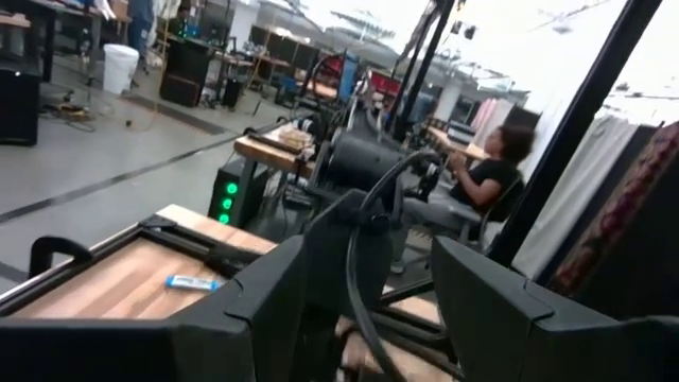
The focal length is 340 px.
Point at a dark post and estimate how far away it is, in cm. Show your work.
Location: (578, 117)
Opposite edges: (561, 121), (584, 134)
Size in the image = sqrt((584 - 561)^2 + (134 - 121)^2) = 26 px
Actual size: about 4.5 cm
Depth = focal length * actual size / size in the image = 340 * 4.5 / 26 = 58.8 cm
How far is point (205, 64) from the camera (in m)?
5.199
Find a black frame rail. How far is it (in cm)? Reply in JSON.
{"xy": [202, 249], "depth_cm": 77.9}
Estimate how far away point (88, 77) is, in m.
4.554
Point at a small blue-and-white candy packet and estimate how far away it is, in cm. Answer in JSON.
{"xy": [191, 281], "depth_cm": 68.2}
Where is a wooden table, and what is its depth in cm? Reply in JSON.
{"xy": [117, 281], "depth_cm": 62.5}
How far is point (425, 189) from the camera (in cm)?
190.8
